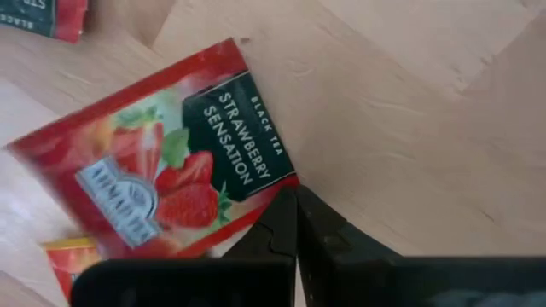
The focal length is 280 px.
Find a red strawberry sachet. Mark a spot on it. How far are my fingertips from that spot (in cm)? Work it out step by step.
Where the fingertips would meet: pixel (299, 199), depth ≈ 10.9 cm
Red strawberry sachet: pixel (164, 165), depth ≈ 9.8 cm
Forward = object depth − fingertip depth = 9.8 − 10.9 = -1.1 cm
Right of the fingertips ≈ -4.9 cm
Down from the fingertips ≈ -1.4 cm
Total distance = √(forward² + right² + down²) = √((-1.1)² + (-4.9)² + (-1.4)²) = 5.2 cm
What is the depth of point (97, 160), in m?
0.096
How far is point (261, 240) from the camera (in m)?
0.064
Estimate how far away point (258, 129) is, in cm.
9.7
